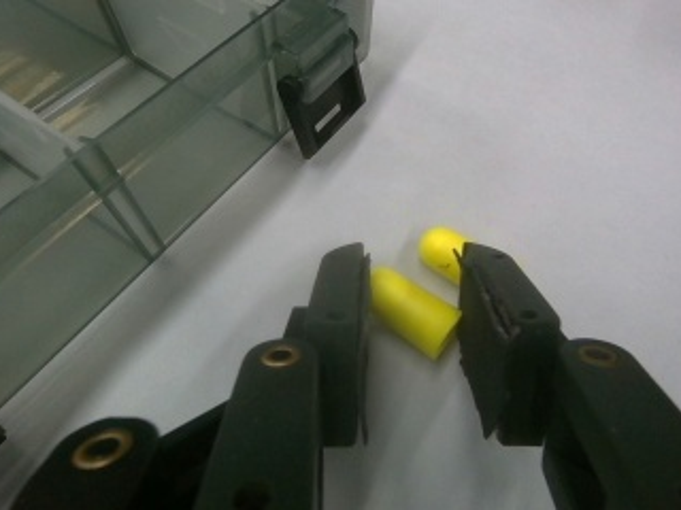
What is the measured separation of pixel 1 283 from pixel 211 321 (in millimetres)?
43

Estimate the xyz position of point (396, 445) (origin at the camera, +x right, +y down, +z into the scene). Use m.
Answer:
(0.012, 0.041, 0.099)

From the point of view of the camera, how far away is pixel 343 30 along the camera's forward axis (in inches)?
4.55

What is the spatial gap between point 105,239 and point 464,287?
73 mm

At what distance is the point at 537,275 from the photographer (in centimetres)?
11.8

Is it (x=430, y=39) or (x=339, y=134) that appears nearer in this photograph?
(x=339, y=134)

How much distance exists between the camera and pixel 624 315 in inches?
4.44

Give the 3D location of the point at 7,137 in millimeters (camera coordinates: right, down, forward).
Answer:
(-77, -27, 111)

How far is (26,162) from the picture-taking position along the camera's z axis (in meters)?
0.12

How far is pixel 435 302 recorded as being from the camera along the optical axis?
0.303ft

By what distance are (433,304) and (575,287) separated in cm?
4.9

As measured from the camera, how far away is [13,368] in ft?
0.32

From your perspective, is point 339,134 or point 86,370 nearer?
point 86,370

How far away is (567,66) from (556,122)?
0.03m

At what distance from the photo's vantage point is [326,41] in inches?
4.41

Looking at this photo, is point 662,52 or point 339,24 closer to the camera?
point 339,24

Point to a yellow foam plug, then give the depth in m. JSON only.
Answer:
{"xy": [409, 311], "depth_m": 0.092}

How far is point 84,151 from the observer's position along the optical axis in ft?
0.27
